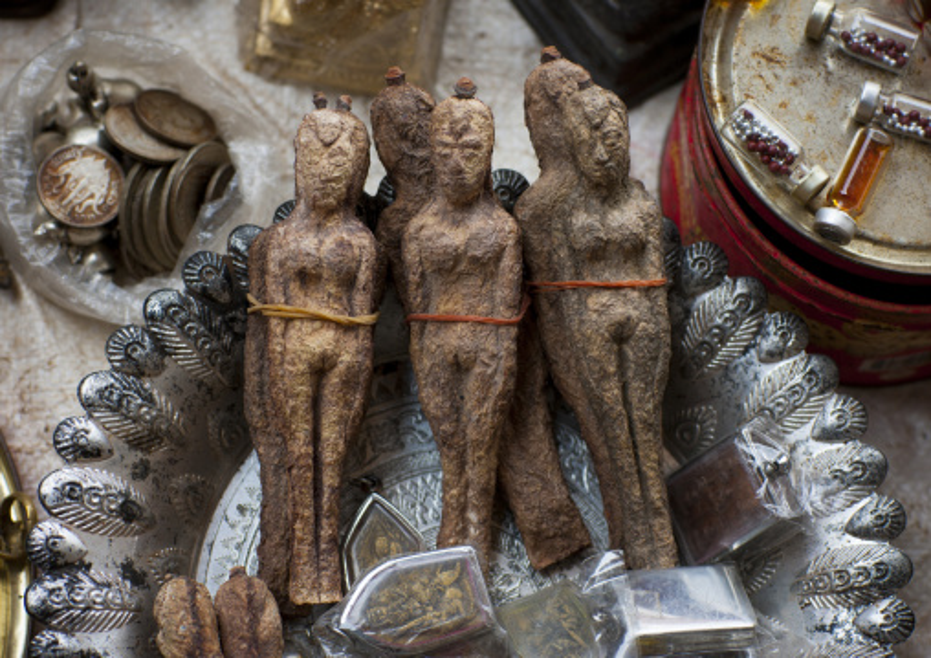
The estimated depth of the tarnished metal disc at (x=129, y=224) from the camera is 0.511 m.
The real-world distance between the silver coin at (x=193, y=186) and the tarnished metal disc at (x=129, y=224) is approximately 0.025 m.
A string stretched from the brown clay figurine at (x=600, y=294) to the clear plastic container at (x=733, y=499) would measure 0.071 m.
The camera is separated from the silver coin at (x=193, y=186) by 0.516 m.
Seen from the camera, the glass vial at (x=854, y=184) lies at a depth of 0.462 m.
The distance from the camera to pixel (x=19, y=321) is 0.532 m.
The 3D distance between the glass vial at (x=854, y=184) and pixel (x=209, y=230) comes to 0.209 m.
